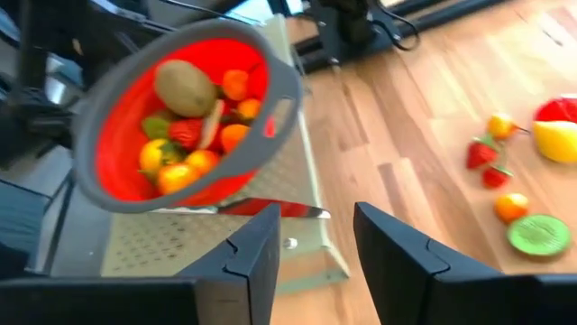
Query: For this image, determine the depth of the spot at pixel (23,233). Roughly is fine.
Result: 158 centimeters
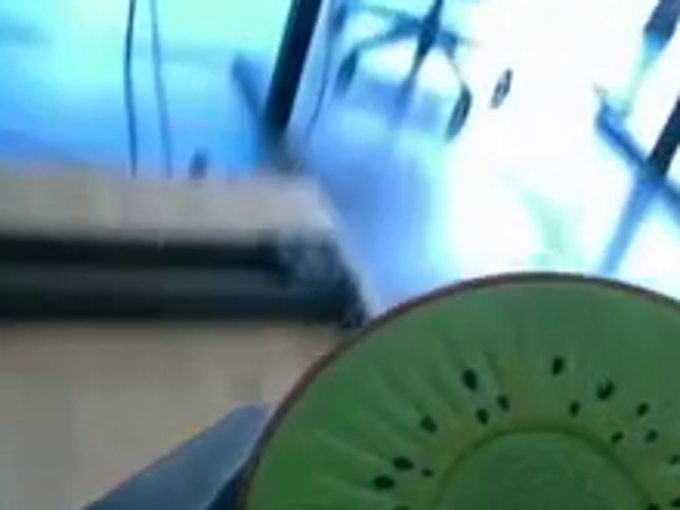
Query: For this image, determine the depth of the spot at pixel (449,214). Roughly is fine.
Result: 274 centimeters
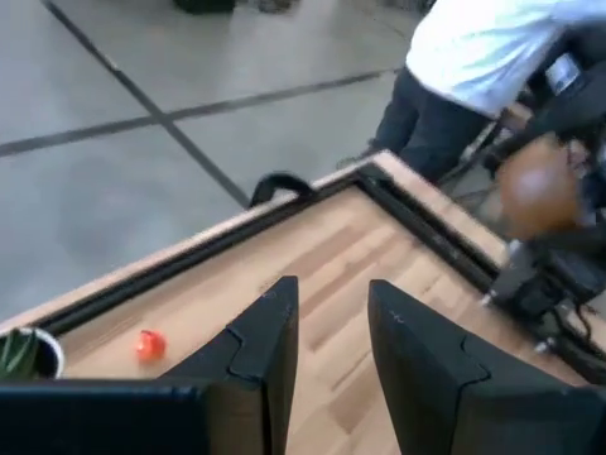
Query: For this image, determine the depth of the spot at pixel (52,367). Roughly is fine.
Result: 33 centimeters
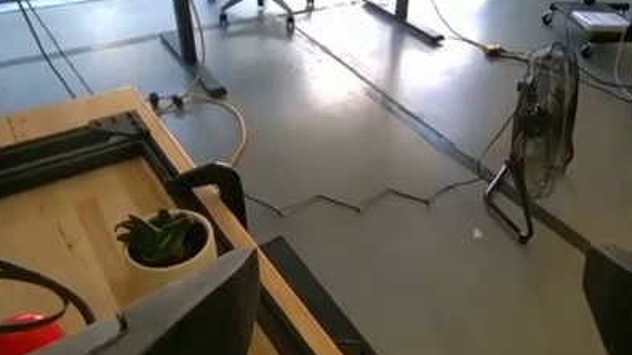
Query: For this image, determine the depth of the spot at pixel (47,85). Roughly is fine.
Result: 257 centimeters
